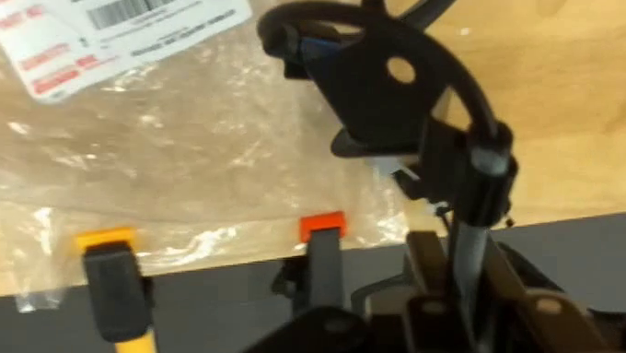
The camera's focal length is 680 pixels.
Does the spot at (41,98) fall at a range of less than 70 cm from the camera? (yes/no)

yes

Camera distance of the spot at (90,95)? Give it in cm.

roughly 32.9 cm

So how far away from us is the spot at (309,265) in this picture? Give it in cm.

roughly 40.7 cm

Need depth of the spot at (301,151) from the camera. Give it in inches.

roughly 14.7 in

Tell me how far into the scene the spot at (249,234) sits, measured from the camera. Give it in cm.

roughly 39.4 cm

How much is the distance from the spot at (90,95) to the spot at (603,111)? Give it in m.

roughly 0.294 m

